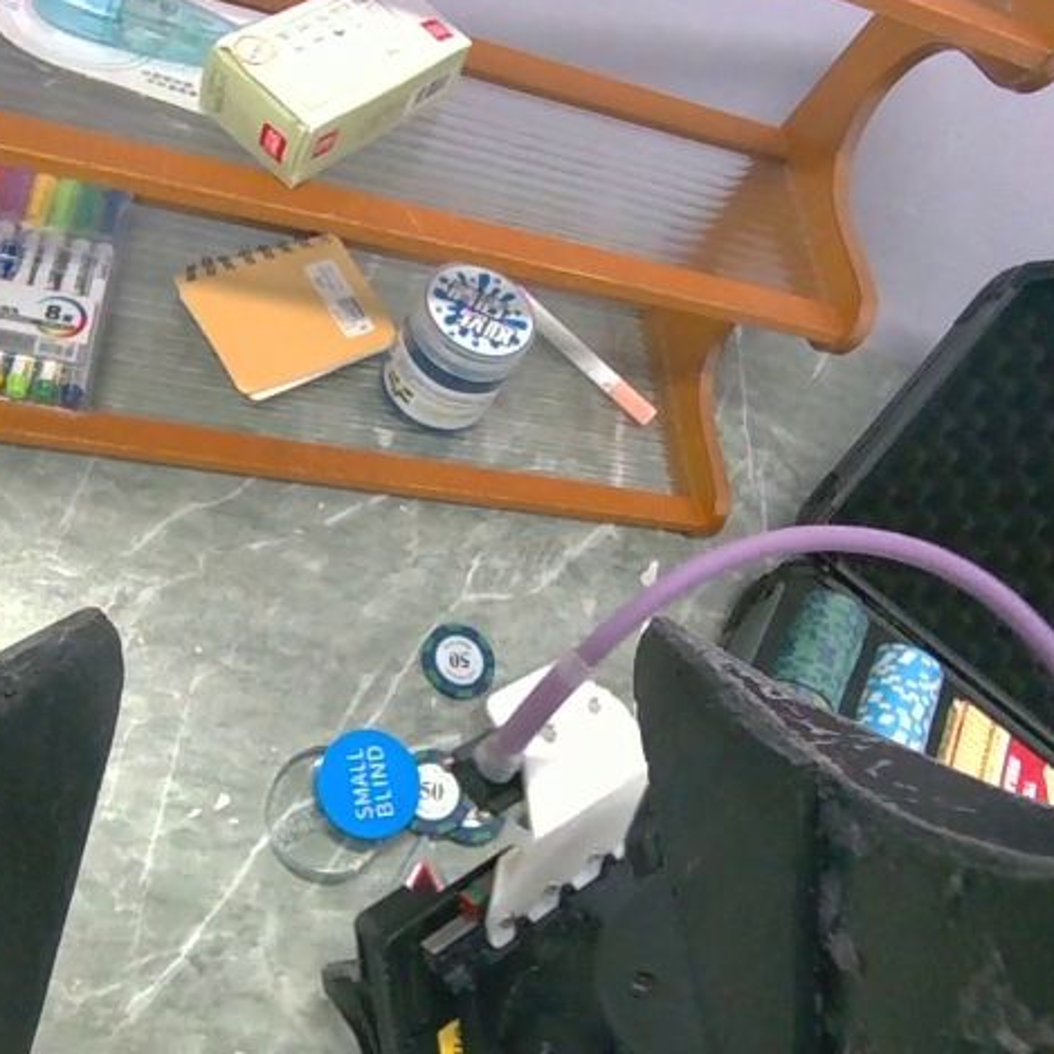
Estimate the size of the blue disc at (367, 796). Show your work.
True size ≈ 4.9 cm
Endpoints: (367, 729), (367, 839)
Apparent size = 839 − 729 = 110 px
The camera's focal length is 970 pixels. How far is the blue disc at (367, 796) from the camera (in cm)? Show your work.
Depth = focal length × true size / apparent size = 970 × 4.9 / 110 = 43.2 cm
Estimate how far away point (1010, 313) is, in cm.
54.4
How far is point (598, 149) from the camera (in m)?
0.495
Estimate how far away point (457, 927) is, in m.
0.299
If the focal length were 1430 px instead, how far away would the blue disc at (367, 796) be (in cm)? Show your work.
Depth = focal length × true size / apparent size = 1430 × 4.9 / 110 = 63.7 cm
